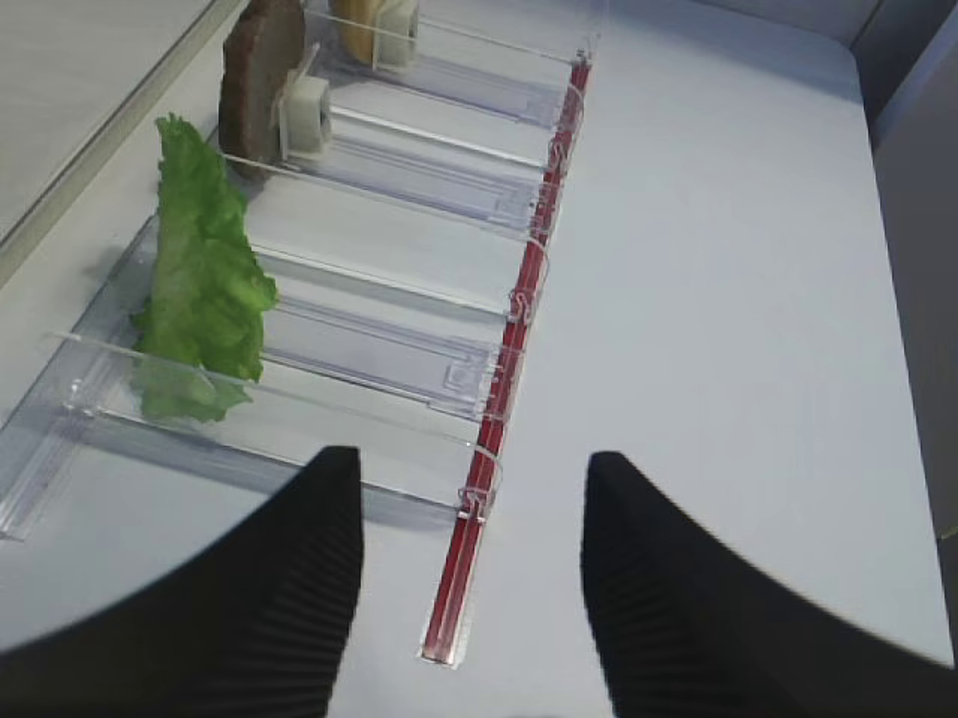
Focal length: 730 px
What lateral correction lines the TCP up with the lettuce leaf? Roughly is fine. Roughly 4 inches to the left for the lettuce leaf.
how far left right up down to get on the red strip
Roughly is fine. Move 0 inches to the left and 4 inches down.
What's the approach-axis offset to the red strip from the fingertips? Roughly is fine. Approximately 5 inches.
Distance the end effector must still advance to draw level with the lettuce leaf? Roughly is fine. The lettuce leaf is 6 inches ahead.
